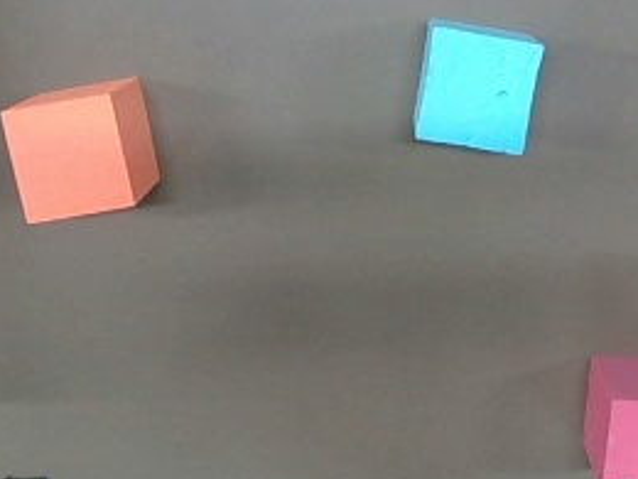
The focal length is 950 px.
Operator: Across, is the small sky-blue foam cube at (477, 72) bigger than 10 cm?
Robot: No
